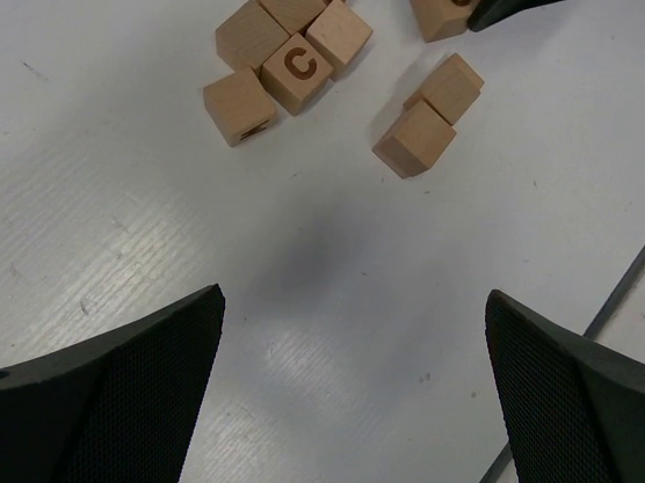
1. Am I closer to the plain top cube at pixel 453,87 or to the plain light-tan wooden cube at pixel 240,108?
the plain light-tan wooden cube
